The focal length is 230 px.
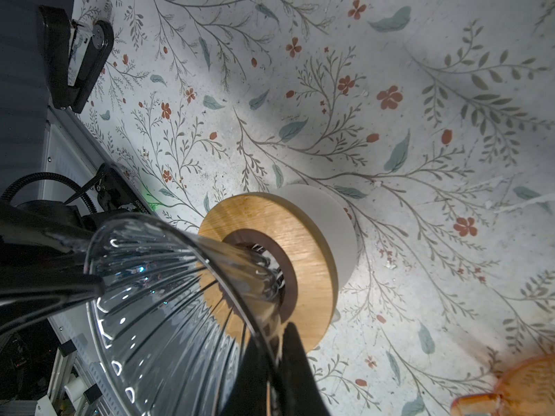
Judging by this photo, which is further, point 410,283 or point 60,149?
point 60,149

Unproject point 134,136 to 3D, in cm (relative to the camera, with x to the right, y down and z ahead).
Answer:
(-20.3, -9.6, 32.9)

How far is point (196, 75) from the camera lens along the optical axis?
259mm

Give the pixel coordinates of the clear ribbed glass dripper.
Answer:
(171, 288)

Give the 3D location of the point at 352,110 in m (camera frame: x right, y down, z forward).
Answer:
(0.062, -0.076, 0.191)

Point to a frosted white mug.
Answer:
[333,223]

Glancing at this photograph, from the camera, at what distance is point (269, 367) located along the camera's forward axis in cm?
7.0

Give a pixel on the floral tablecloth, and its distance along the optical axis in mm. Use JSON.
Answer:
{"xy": [423, 107], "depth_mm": 169}

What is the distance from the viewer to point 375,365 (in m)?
0.222

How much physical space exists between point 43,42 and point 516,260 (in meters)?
0.522

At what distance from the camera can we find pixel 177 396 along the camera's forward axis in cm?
12.2

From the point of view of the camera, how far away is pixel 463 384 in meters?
0.190

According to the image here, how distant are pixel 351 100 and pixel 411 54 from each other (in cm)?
4.8

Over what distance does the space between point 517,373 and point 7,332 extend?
0.296m

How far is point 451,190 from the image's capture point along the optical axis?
170 mm

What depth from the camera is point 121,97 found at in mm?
327

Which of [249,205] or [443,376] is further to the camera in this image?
[443,376]

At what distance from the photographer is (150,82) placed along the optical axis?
295 millimetres

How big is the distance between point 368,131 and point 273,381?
17.7 cm

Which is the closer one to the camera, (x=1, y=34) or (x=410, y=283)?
(x=410, y=283)
